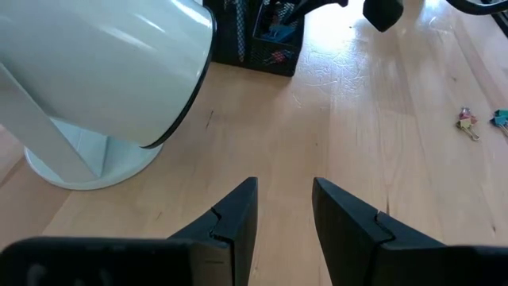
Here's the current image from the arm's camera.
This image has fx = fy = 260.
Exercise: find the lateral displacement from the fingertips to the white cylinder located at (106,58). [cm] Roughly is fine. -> Around 8 cm left.
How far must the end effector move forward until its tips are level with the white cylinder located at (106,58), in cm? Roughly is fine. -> Close to 3 cm.
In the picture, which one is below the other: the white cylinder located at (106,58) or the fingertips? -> The fingertips appear below the white cylinder located at (106,58) in the picture.
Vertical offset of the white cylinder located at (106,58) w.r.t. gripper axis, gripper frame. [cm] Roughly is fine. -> Target offset 5 cm up.
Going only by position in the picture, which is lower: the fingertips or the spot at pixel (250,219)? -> In the picture, the spot at pixel (250,219) appears lower than the fingertips.
